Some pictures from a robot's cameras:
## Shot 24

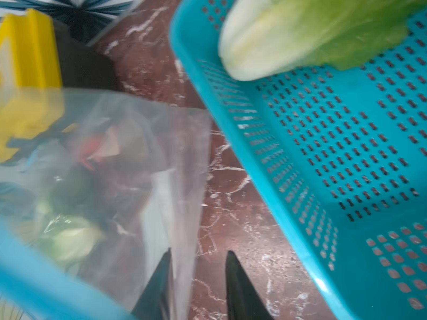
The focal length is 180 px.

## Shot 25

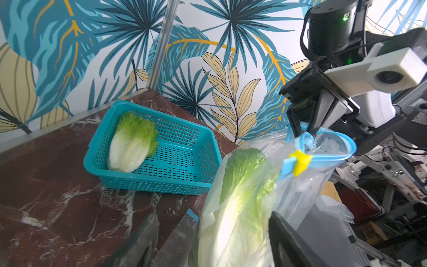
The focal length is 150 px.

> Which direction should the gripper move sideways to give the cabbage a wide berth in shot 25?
right
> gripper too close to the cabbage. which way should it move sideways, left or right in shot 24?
left
